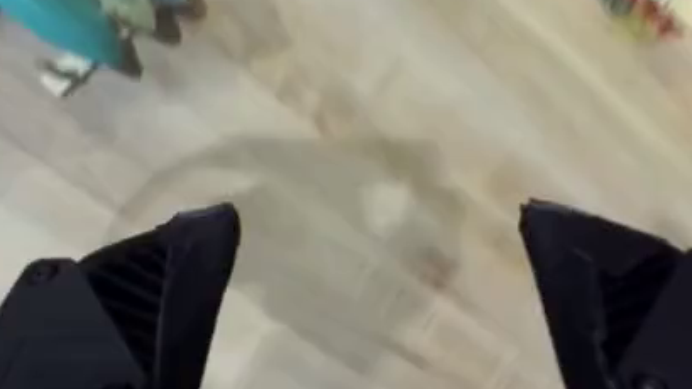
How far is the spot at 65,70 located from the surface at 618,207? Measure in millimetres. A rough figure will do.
457 mm.
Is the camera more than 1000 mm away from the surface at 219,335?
No.
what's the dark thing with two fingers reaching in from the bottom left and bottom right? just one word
gripper
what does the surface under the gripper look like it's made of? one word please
wood
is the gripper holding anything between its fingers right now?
no, there's nothing held between the fingers.
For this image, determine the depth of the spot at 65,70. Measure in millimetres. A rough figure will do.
416 mm.
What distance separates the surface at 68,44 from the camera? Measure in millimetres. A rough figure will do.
337 mm.
